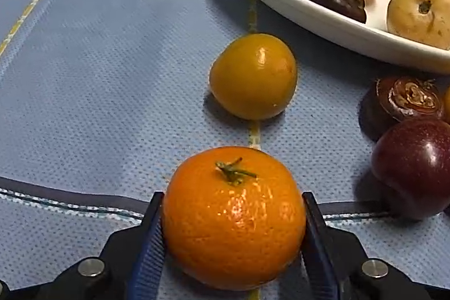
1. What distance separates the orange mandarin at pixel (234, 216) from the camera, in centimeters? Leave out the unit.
9.1
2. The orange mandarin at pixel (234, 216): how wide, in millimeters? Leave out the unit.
42
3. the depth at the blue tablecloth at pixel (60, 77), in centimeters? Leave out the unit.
17.3
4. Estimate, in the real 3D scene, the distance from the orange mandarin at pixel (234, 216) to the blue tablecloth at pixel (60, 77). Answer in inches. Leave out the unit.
5.2
